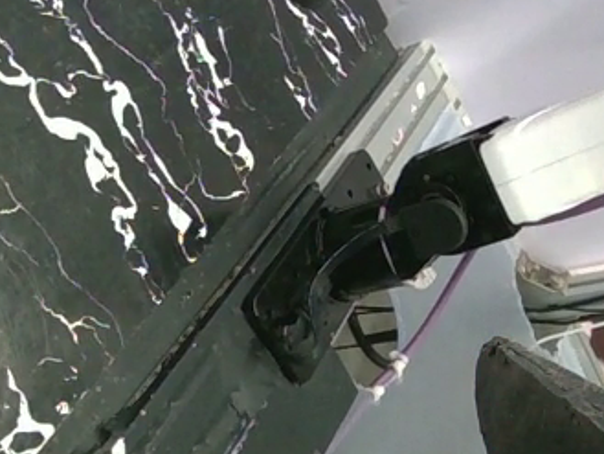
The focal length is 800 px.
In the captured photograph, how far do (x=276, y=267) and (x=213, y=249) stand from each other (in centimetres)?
5.0

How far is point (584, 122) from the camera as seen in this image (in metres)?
0.430

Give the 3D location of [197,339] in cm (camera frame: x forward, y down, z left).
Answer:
(45.6, 6.5, 6.1)

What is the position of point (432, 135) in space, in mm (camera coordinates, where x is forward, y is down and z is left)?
(743, -84, -118)

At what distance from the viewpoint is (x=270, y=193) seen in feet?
1.769

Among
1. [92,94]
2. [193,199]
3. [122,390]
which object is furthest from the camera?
[193,199]

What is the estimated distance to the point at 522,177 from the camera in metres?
0.450

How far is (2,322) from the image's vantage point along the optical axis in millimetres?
357

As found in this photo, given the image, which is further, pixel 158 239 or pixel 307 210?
pixel 307 210

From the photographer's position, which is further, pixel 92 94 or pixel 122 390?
pixel 92 94

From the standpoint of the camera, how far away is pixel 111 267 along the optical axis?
41.5cm

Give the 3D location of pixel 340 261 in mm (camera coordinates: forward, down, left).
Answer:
(528, 23, -24)

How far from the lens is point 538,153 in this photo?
0.444m

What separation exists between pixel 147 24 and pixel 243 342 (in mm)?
201

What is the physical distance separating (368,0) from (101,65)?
1.087 feet

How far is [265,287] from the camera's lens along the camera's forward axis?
50.1 centimetres

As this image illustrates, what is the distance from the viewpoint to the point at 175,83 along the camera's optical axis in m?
0.485

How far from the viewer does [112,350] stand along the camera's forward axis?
40.4 cm

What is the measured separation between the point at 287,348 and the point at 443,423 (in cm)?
21.5

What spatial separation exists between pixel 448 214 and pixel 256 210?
0.424ft

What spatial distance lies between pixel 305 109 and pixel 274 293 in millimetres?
157

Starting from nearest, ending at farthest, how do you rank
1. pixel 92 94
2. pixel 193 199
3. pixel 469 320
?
pixel 92 94, pixel 193 199, pixel 469 320

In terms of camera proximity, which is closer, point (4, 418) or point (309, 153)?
point (4, 418)
